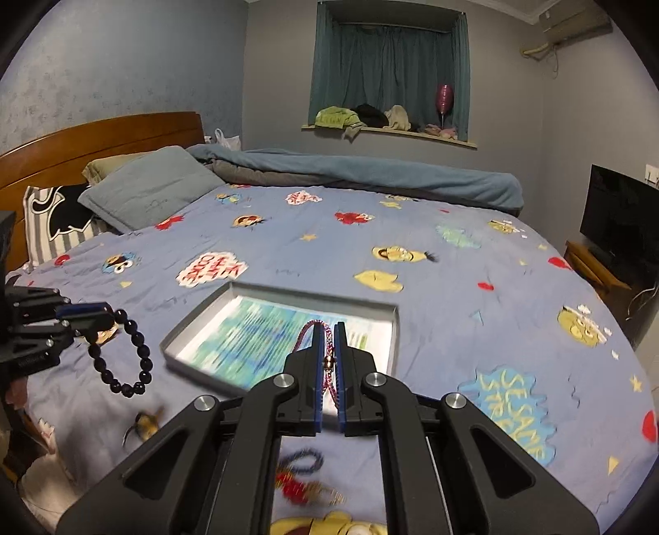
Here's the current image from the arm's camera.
Checking: how far is the surface at (x=295, y=115) from my camera right now? 208 cm
Camera distance of the surface at (x=315, y=56)? 173 cm
What's the distance from my viewpoint to the surface at (x=328, y=262)? 56 cm
Distance of the surface at (x=398, y=112) from camera < 100 cm? Yes or no? No
Let me know the depth of the surface at (x=225, y=277). 50 cm
What's the camera depth reading for the surface at (x=117, y=185)? 74 cm
Please report the distance between the lens and the surface at (x=246, y=184). 124 cm
